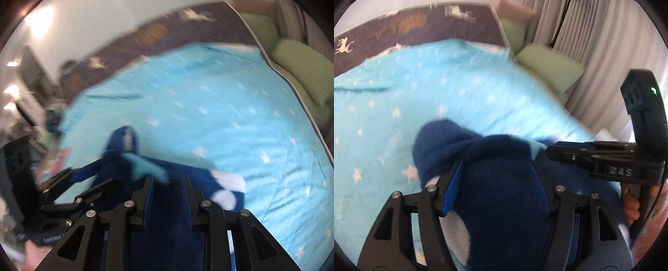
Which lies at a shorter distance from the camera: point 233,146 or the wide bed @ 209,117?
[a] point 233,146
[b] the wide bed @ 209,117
a
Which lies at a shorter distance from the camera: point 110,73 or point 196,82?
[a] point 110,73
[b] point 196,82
b
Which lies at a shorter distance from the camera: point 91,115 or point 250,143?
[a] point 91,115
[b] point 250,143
b
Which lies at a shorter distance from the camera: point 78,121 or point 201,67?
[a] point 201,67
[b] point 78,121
a
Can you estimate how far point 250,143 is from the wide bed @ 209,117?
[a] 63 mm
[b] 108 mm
b
